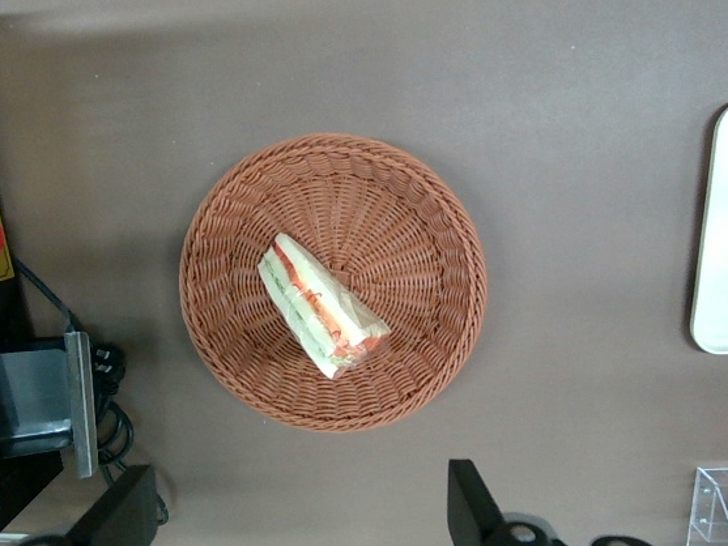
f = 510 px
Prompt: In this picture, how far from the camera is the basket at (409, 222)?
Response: about 51.7 centimetres

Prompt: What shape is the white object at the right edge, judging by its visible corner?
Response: Rectangular with rounded corners

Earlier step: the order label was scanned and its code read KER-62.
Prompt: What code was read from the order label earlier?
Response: The order label's code was KER-62.

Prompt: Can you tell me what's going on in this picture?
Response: A view from above shows a wrapped sandwich in a round wicker basket on a grey surface, with black gripper parts, cables and a few other objects around the edges.

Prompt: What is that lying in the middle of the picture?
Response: It is a sandwich in clear wrapping.

